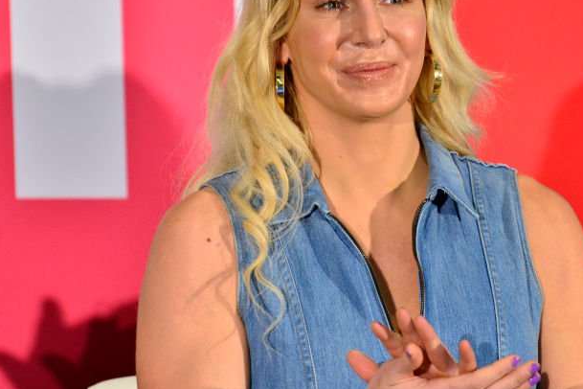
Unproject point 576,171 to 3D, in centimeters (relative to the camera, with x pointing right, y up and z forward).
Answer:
(77, 6, 604)

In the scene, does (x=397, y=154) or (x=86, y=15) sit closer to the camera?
(x=397, y=154)

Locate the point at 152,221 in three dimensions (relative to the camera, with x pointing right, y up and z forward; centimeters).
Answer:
(-37, -7, 594)

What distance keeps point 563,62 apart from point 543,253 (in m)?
1.98

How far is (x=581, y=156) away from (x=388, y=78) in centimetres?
211

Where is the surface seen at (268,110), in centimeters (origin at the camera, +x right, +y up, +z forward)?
(-4, 16, 417)

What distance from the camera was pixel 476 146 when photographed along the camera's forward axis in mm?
5998

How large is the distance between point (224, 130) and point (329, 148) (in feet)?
0.72

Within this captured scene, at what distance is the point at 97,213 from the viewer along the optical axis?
5.92 meters

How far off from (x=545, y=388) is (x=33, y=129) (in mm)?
2314

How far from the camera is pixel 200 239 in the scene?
3864 millimetres

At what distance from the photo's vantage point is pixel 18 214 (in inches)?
232

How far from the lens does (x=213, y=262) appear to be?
3832 mm

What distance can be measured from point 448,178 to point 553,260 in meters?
0.25

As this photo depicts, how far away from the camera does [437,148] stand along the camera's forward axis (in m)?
4.28

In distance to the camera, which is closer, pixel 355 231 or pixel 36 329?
pixel 355 231

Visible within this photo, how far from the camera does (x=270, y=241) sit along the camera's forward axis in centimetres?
394

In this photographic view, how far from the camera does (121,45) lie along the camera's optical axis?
5.90 meters

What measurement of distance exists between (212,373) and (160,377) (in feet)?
0.28

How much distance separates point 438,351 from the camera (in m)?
3.14

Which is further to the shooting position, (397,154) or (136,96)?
(136,96)
